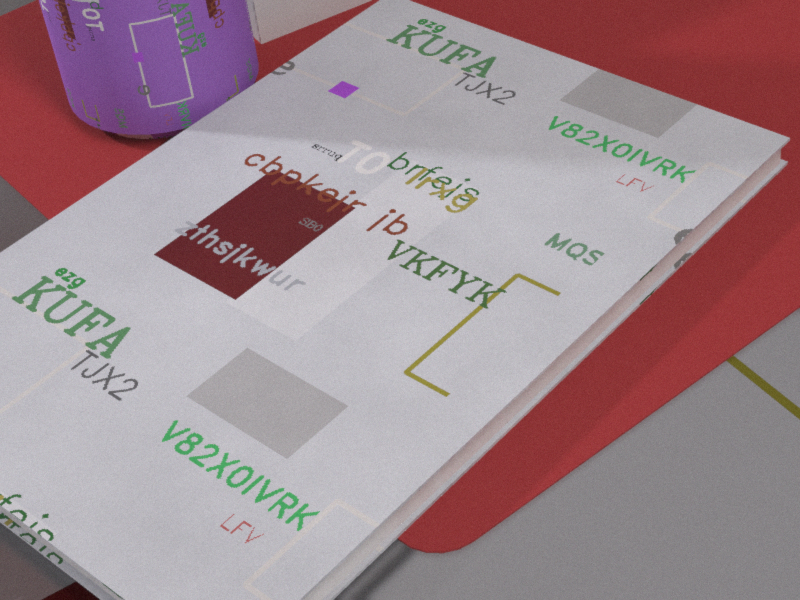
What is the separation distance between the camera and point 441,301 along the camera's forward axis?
0.41 meters

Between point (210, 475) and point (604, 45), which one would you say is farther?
point (604, 45)

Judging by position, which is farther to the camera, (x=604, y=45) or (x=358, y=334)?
(x=604, y=45)

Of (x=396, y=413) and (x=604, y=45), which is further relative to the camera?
(x=604, y=45)

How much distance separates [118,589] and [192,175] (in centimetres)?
16.0

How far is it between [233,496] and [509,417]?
0.243ft

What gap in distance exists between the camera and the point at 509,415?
0.38 metres

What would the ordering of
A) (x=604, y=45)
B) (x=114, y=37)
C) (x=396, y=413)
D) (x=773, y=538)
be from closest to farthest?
(x=773, y=538) → (x=396, y=413) → (x=114, y=37) → (x=604, y=45)

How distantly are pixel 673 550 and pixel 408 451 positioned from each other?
68mm

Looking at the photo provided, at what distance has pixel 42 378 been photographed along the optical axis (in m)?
0.40

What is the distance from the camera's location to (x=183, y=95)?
1.579ft

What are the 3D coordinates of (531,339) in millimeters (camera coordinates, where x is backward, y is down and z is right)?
(-391, 10, 35)

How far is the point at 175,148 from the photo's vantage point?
0.47 m

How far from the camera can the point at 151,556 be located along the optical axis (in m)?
0.35

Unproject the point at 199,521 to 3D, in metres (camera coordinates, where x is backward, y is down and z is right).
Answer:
(-0.355, 0.053, -0.048)

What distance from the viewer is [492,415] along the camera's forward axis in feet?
1.22

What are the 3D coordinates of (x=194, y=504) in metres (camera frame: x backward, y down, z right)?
(-0.359, 0.050, -0.050)

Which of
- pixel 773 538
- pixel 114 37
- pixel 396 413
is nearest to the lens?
pixel 773 538

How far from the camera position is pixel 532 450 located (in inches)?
14.76

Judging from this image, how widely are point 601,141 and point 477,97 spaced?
1.86 inches

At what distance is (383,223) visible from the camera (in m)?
0.43

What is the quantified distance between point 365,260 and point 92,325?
0.08 metres

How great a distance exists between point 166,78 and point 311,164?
5.8cm
